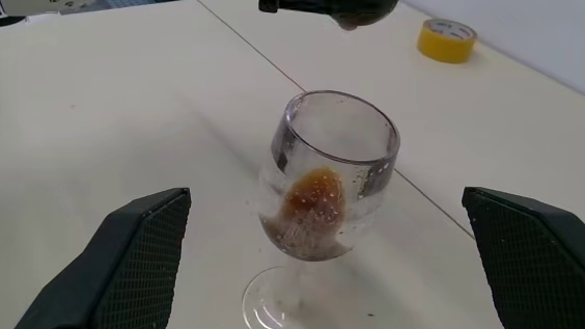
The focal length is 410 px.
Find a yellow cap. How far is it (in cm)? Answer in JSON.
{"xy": [446, 42], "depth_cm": 60.2}
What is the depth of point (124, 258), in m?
0.066
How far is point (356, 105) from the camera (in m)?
0.206
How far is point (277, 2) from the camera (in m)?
0.242
